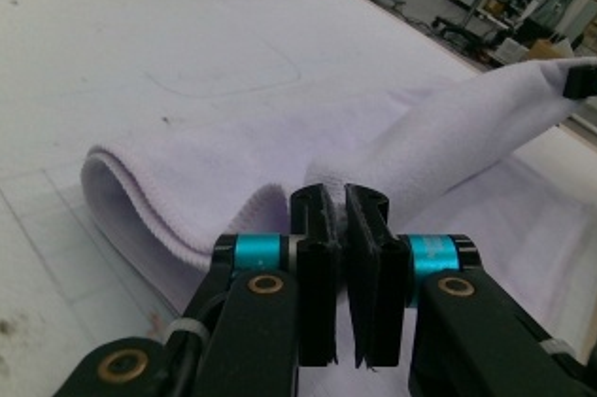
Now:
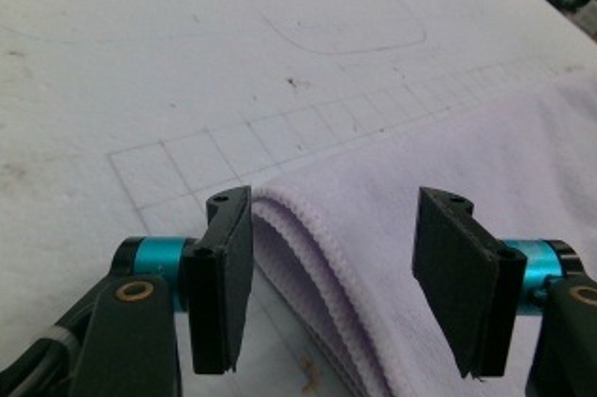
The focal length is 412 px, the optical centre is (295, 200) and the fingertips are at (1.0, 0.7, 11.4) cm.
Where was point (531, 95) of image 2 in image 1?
[383, 103]
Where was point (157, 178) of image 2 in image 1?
[37, 195]
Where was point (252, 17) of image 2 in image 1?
[136, 75]
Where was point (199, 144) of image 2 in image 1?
[76, 169]
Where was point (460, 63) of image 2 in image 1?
[330, 94]
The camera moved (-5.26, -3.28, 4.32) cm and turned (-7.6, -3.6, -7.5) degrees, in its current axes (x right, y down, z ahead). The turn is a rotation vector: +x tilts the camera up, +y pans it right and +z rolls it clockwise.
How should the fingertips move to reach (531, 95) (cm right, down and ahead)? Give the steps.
Match in image 1: (383, 103)
Lens distortion: small
Without the rotation = (383, 103) rotated by (7.6, 3.6, 7.5) degrees = (431, 56)
Shift in x = 431 − 531 = -100 px
Pixels from centre = 431 − 295 = 136 px
Depth = (focal length × move right − pixels from centre × move ahead) ÷ shift = (412 × (-5.26) − 136 × 4.32) ÷ (-100) = (-2167.12 − 587.52) ÷ (-100) = -2754.64 ÷ (-100) = 27.5 cm
Right of the camera ≈ 15.9 cm
Down from the camera ≈ -7.1 cm
Offset = (right, down, depth) − fingertips = (15.9, -7.1, 27.5) − (1.0, 0.7, 11.4) = (14.9, -7.8, 16.1) cm
Between the fingers? no
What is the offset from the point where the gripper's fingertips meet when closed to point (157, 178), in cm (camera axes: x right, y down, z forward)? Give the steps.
Match in image 1: (37, 195)
Lens distortion: small
Without the rotation = (37, 195) rotated by (7.6, 3.6, 7.5) degrees = (74, 110)
Shift in x = 74 − 157 = -83 px
Pixels from centre = 74 − 295 = -221 px
Depth = (focal length × move right − pixels from centre × move ahead) ÷ shift = (412 × (-5.26) − (-221) × 4.32) ÷ (-83) = (-2167.12 − (-954.72)) ÷ (-83) = -1212.4 ÷ (-83) = 14.6 cm
Right of the camera = (x − centre x) × depth ÷ focal length = (157 − 295) × 14.6 ÷ 412 = -4.9 cm
Down from the camera = (y − centre y) × depth ÷ focal length = (178 − 200) × 14.6 ÷ 412 = -0.8 cm
Offset = (right, down, depth) − fingertips = (-4.9, -0.8, 14.6) − (1.0, 0.7, 11.4) = (-5.9, -1.5, 3.2) cm
Between the fingers? no
